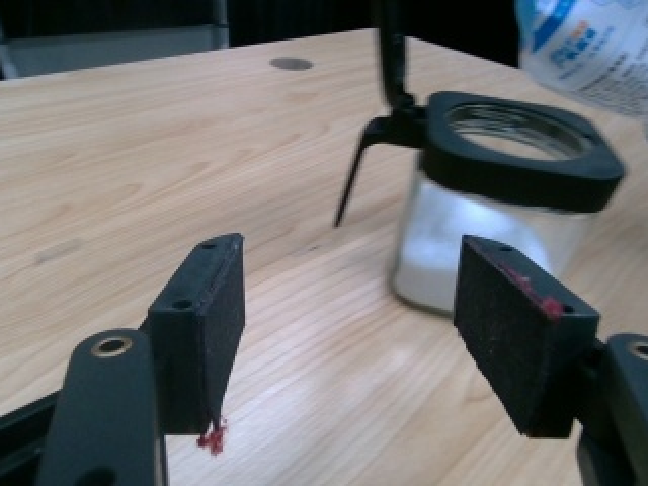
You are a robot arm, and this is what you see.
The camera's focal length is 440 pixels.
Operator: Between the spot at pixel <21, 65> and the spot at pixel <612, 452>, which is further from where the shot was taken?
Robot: The spot at pixel <21, 65> is further.
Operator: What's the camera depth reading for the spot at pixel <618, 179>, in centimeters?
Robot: Around 15.5cm.
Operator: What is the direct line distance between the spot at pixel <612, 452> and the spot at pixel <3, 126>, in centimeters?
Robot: Straight line: 39.1cm.
